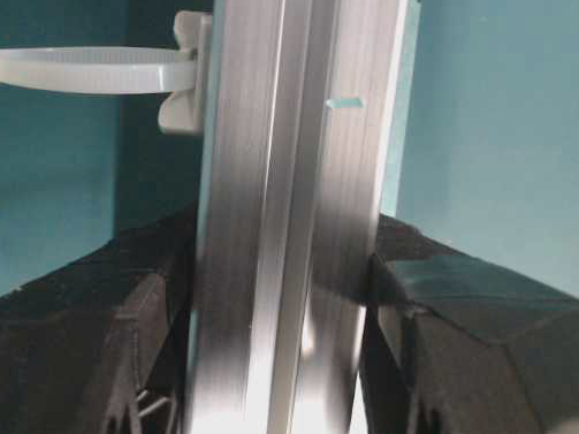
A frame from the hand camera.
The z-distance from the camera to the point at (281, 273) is twelve centimetres.
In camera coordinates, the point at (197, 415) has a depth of twelve centimetres.
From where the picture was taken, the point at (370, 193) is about twelve centimetres away.
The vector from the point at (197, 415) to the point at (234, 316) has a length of two centimetres.
